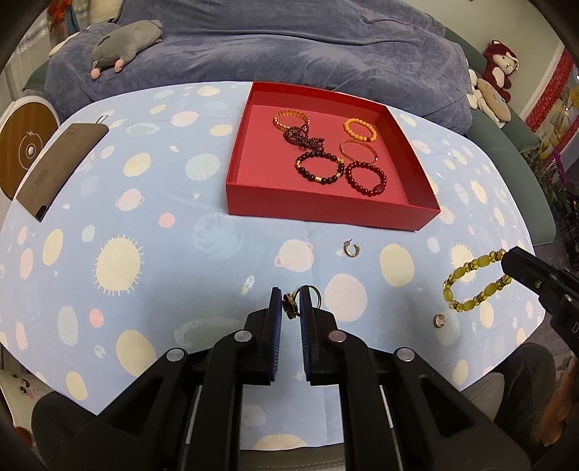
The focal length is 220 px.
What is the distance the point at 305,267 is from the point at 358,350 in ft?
0.50

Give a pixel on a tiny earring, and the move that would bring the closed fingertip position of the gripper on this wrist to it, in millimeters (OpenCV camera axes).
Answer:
[440,321], offset (184, 70, 81)

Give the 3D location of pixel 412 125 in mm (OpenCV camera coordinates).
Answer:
(288, -258, 420)

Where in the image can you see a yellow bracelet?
[475,280]

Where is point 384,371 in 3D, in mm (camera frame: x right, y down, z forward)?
(32, 46, 60)

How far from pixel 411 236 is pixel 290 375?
0.727 feet

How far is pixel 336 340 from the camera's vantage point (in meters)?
0.07

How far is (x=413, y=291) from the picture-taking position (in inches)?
8.87

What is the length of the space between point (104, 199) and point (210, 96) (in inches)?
10.61

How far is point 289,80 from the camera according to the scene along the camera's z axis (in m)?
0.71

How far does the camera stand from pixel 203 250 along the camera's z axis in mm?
210

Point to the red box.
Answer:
(326,210)

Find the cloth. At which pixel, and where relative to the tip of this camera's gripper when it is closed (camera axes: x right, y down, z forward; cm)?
(152, 232), offset (-14.8, -3.8, 7.7)

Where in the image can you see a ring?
[310,294]

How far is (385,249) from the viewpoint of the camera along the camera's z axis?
246mm

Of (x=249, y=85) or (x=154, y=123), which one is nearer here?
(x=154, y=123)

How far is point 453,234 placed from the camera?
279mm

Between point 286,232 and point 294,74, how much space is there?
2.509 ft

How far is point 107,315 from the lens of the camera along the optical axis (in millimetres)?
157

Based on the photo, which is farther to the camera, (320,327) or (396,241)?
(396,241)

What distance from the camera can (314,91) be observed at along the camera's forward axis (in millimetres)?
318

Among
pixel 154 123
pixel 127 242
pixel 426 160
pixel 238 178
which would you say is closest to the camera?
pixel 127 242
